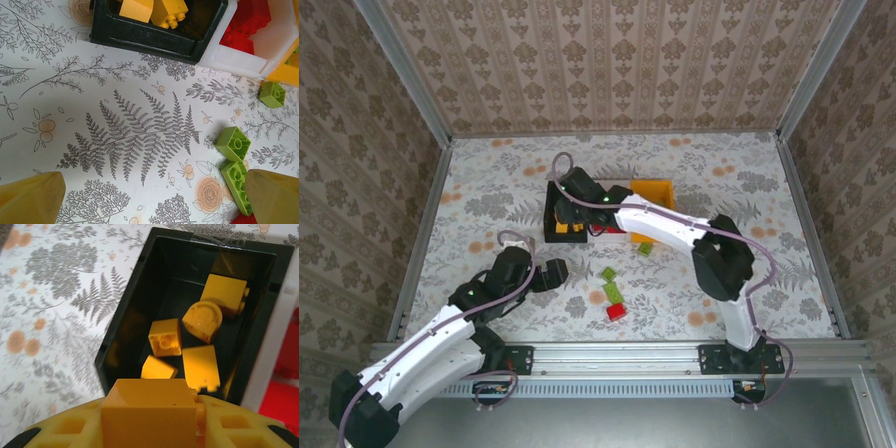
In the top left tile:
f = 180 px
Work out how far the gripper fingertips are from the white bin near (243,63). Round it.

about 20 centimetres

